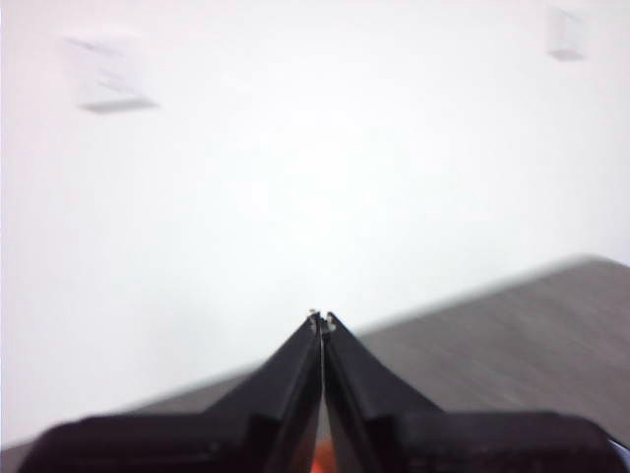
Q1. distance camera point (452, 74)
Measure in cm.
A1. 80.2

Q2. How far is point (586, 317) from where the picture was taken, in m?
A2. 0.866

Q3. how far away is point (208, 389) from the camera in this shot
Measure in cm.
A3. 76.3

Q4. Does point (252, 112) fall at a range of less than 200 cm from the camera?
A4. yes

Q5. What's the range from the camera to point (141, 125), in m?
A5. 0.616

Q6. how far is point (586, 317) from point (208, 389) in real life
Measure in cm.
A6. 71.8

